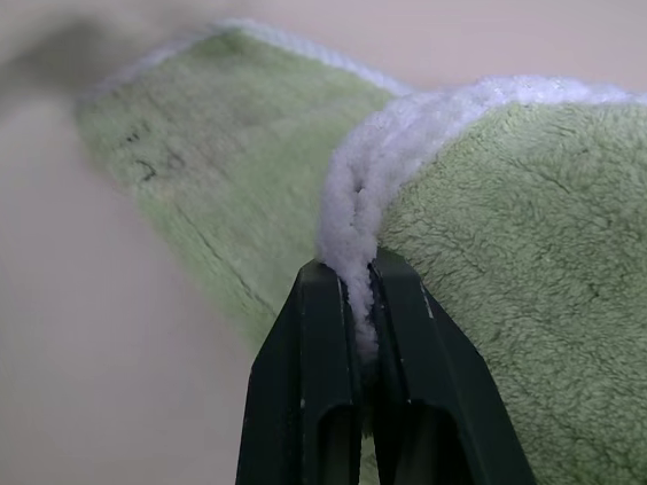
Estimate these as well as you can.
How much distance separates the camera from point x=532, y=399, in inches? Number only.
3.1
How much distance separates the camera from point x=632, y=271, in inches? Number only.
3.5
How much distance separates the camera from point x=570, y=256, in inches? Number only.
3.6
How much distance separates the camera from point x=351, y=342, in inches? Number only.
2.6
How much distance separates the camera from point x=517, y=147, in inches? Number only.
4.2
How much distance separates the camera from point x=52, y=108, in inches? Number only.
9.9
